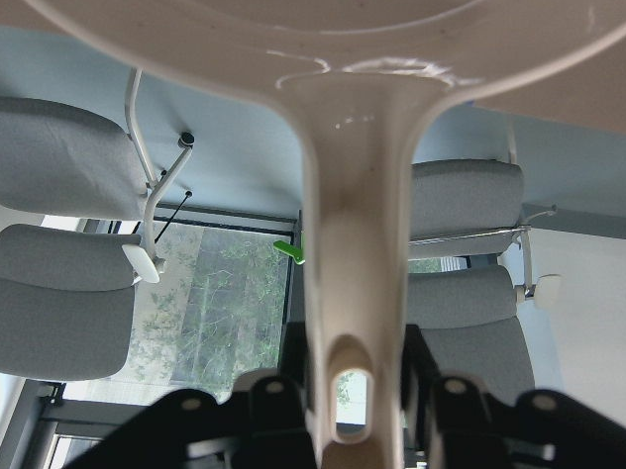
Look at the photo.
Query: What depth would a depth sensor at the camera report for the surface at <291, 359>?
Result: 12.6cm.
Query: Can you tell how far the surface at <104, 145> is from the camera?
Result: 115.2cm.
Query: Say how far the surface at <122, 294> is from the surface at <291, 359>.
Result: 137.5cm.
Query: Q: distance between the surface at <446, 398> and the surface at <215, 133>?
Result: 173.2cm.
